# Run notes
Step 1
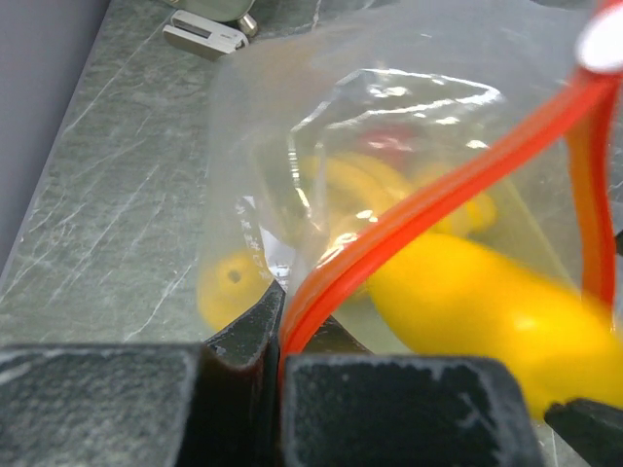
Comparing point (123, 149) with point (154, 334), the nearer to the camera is point (154, 334).
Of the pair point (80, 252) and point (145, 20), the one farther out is point (145, 20).
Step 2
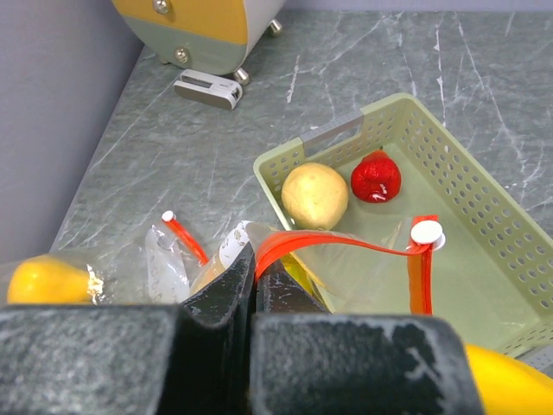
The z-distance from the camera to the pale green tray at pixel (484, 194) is 350 millimeters.
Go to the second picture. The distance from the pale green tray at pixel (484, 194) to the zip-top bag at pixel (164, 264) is 371 millimeters.
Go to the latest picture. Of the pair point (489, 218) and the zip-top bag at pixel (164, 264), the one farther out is the zip-top bag at pixel (164, 264).
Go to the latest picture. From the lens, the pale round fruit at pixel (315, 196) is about 360 millimeters away.
